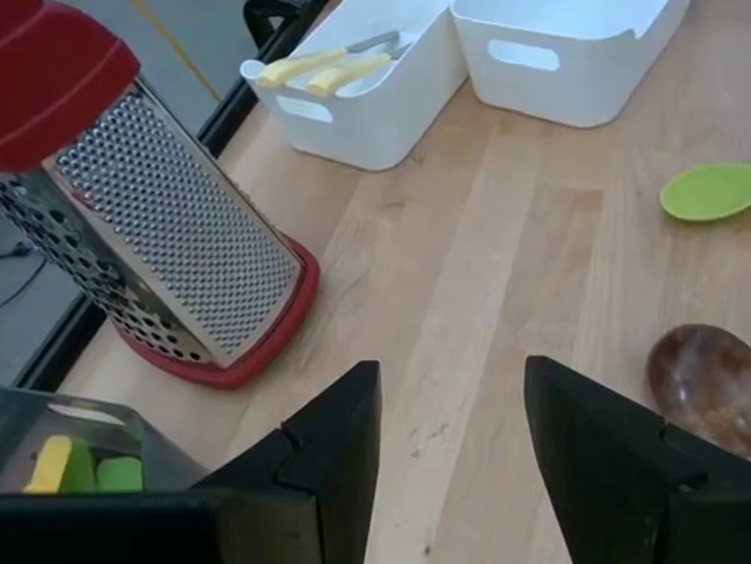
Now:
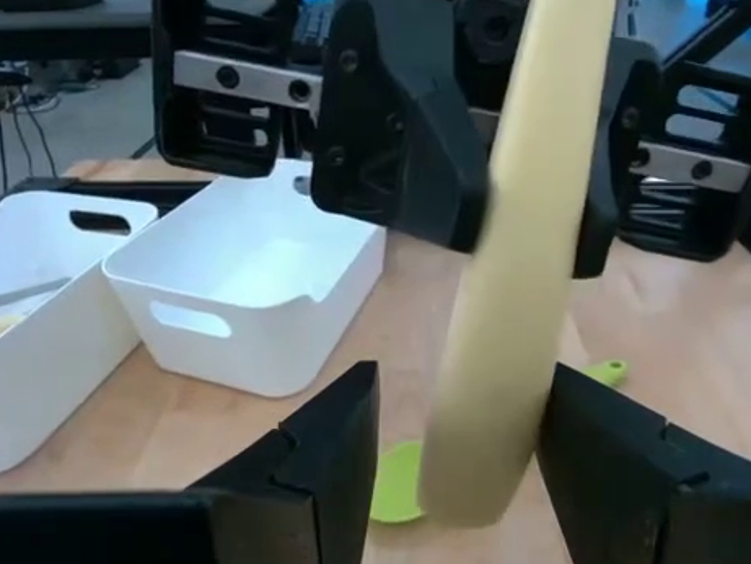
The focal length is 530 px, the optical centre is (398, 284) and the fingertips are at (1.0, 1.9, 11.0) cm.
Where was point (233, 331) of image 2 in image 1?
[561, 64]
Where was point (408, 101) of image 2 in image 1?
out of view
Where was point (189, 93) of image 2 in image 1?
out of view
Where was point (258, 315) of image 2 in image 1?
[590, 47]
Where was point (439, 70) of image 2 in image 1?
out of view
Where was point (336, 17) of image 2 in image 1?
out of view
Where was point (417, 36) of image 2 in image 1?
out of view
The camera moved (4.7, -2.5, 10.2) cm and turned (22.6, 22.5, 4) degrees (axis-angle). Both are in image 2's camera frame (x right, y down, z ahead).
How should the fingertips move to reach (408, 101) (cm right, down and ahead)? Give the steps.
Same point in image 1: out of view, so can't triangulate
Estimated depth ≈ 10.1 cm
Right of the camera = (x - centre x) · depth / focal length = (408 - 398) · 10.1 / 530 = 0.2 cm
Down from the camera = (y - centre y) · depth / focal length = (101 - 284) · 10.1 / 530 = -3.5 cm
Offset = (right, down, depth) - fingertips = (0.2, -3.5, 10.1) - (1.0, 1.9, 11.0) = (-0.8, -5.4, -0.9) cm
Between the fingers? no
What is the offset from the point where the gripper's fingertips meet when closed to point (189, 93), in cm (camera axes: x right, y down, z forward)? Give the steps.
Same point in image 1: out of view, so can't triangulate
Estimated depth ≈ 15.2 cm
Right of the camera = (x - centre x) · depth / focal length = (189 - 398) · 15.2 / 530 = -6.0 cm
Down from the camera = (y - centre y) · depth / focal length = (93 - 284) · 15.2 / 530 = -5.5 cm
Offset = (right, down, depth) - fingertips = (-6.0, -5.5, 15.2) - (1.0, 1.9, 11.0) = (-7.0, -7.4, 4.2) cm
Between the fingers? no
